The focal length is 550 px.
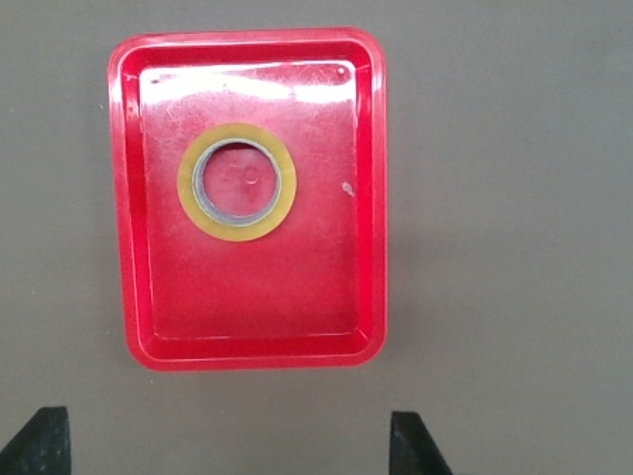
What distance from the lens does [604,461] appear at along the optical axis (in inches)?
24.98

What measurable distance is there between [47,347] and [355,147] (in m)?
0.390

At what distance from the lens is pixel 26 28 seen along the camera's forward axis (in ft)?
1.692

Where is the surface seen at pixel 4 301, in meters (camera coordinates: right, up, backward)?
(-0.332, -0.069, -0.556)

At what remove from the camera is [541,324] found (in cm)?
60.4

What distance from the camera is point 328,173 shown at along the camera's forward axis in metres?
0.561

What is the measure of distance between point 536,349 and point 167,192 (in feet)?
1.396

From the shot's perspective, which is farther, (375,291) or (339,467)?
(339,467)

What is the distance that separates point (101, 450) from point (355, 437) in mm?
281

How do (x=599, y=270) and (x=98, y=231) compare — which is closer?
(x=98, y=231)

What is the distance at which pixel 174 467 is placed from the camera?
0.599 meters

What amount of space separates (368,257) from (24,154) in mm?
366

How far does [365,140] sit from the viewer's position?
0.547 m

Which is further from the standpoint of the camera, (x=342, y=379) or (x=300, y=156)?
(x=342, y=379)

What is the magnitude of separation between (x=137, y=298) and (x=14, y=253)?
144mm

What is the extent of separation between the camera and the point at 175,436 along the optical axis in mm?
593

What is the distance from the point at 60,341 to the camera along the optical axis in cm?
56.8

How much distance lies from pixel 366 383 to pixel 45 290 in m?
0.357

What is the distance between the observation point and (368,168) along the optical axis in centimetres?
54.5

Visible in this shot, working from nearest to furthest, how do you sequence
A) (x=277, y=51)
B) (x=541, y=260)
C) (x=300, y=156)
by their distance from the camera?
(x=277, y=51), (x=300, y=156), (x=541, y=260)

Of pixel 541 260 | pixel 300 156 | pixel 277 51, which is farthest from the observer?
pixel 541 260

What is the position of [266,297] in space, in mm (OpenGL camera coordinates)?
(-54, -63, -576)

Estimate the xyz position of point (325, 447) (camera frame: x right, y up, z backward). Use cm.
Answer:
(0.9, -23.1, -60.8)
